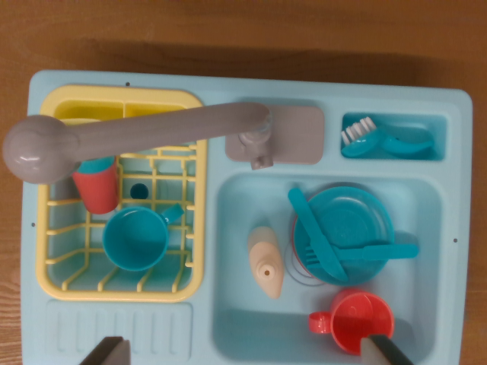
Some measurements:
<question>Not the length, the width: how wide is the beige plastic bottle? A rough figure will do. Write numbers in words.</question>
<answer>Three centimetres</answer>
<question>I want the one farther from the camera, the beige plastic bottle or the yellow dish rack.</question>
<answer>The yellow dish rack</answer>
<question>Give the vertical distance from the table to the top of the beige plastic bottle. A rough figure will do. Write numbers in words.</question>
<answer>Thirteen centimetres</answer>
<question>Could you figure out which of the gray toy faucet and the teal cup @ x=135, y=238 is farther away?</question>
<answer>The teal cup</answer>
